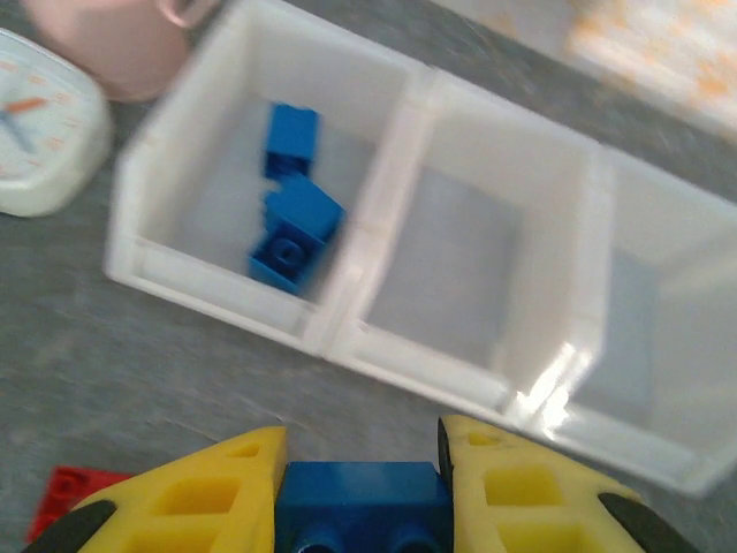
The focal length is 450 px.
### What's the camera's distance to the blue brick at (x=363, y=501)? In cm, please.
7.3 cm

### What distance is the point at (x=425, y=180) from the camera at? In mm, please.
337 mm

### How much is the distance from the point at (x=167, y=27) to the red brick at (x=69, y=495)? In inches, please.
10.5 in

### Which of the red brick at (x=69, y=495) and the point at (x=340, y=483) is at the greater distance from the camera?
The red brick at (x=69, y=495)

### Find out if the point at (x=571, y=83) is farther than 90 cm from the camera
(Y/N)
N

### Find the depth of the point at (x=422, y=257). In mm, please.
314 mm

